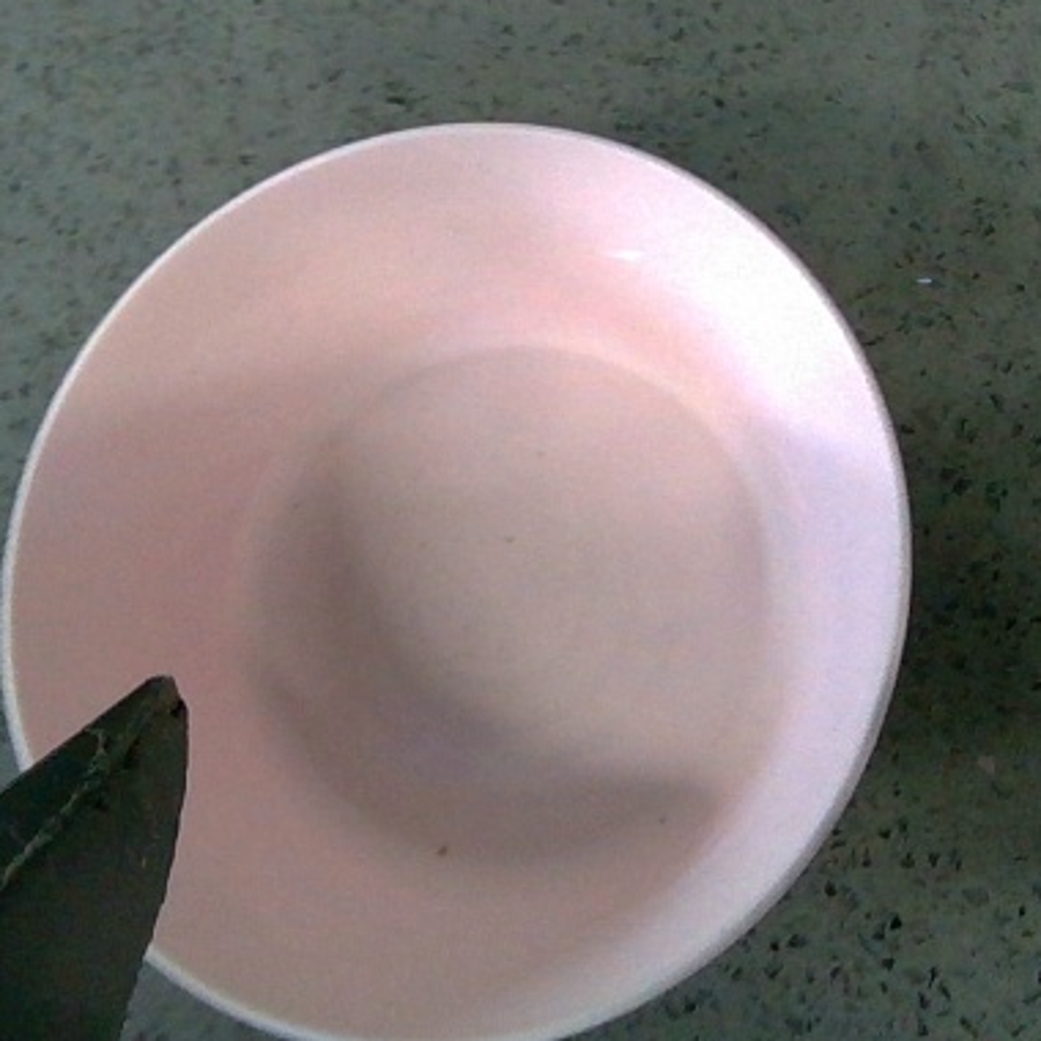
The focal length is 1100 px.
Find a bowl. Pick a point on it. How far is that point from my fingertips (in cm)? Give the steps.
Where the fingertips would meet: pixel (634, 710), depth ≈ 10.0 cm
Bowl: pixel (469, 590), depth ≈ 17.5 cm
Ahead = object depth - fingertip depth = 17.5 - 10.0 = 7.5 cm
Right of the fingertips ≈ -2.1 cm
Down from the fingertips ≈ -0.3 cm
Distance = sqrt(ahead^2 + right^2 + down^2) = sqrt(7.5^2 + (-2.1)^2 + (-0.3)^2) = 7.8 cm
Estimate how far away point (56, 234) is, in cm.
21.0
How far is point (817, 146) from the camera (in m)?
0.186
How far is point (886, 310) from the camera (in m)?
0.178
